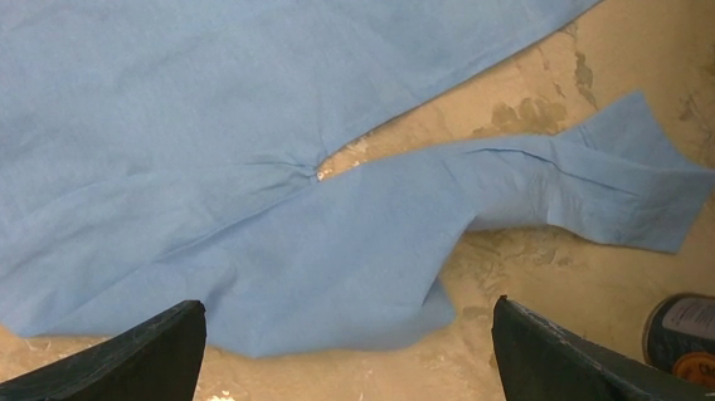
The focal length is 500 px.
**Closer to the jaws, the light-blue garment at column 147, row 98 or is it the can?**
Should be the light-blue garment.

